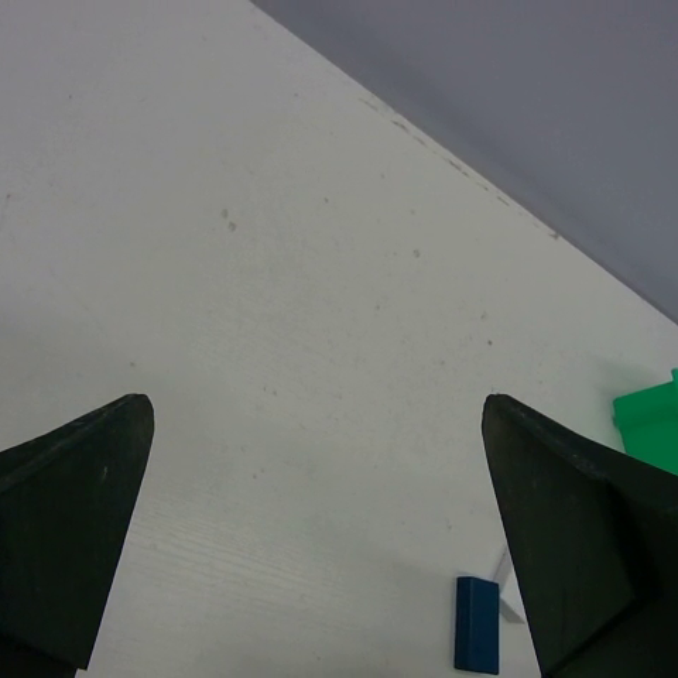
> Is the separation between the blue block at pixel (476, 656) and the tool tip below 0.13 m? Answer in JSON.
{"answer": false}
